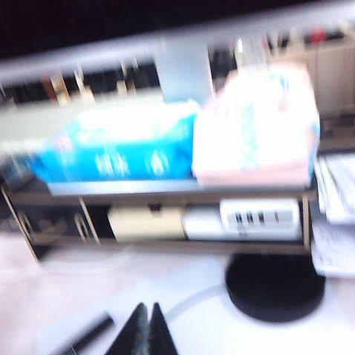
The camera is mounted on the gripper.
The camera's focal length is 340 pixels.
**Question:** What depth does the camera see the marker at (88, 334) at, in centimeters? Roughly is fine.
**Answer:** around 35 cm

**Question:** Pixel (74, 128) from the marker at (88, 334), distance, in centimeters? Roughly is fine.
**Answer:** around 25 cm

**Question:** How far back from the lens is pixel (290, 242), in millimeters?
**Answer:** around 350 mm

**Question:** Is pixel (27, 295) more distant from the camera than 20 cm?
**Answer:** yes

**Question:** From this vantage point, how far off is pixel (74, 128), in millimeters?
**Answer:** around 442 mm

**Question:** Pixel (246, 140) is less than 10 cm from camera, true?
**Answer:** no

